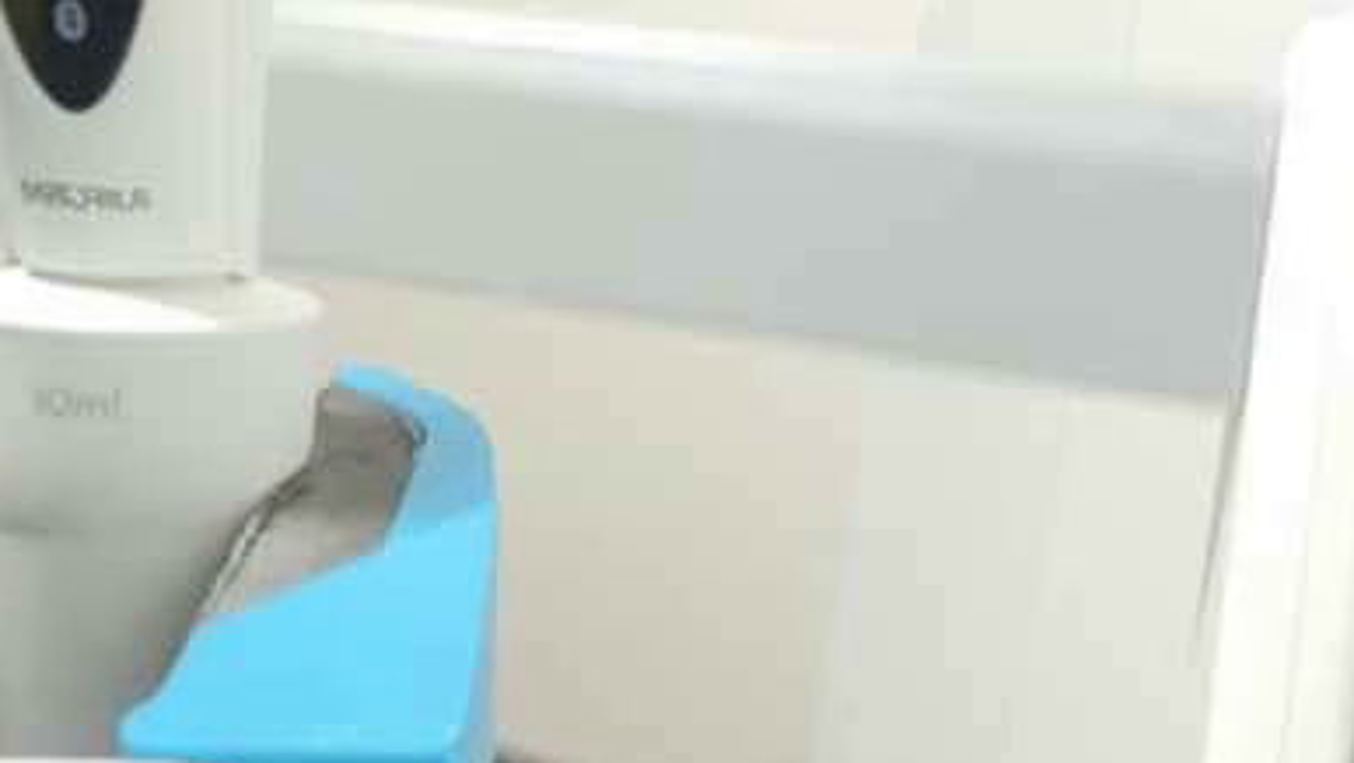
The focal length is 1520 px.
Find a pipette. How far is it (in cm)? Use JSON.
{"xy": [204, 15], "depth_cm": 10.4}
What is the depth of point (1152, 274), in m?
0.248
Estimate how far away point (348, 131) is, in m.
0.289
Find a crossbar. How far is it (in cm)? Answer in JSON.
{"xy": [813, 211], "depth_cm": 26.4}
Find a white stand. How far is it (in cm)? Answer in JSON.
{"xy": [1310, 348], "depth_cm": 23.7}
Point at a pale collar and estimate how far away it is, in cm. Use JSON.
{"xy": [131, 386], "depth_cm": 10.3}
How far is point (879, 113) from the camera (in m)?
0.261
